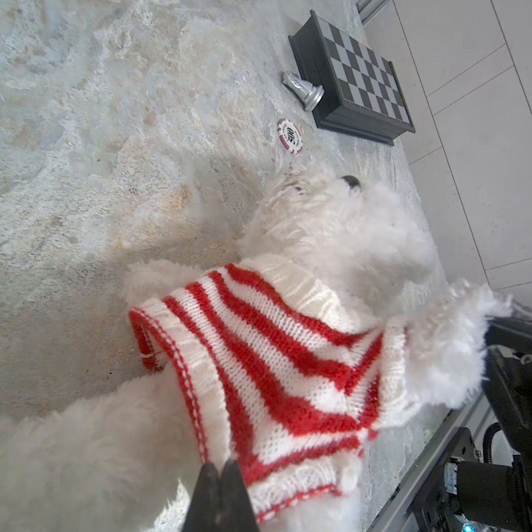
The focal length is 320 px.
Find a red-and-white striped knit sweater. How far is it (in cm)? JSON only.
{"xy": [289, 368], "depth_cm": 13.1}
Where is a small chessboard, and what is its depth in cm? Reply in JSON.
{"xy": [362, 108], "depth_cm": 43.3}
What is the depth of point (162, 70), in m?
0.275
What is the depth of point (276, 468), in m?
0.108
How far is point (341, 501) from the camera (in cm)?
11.2
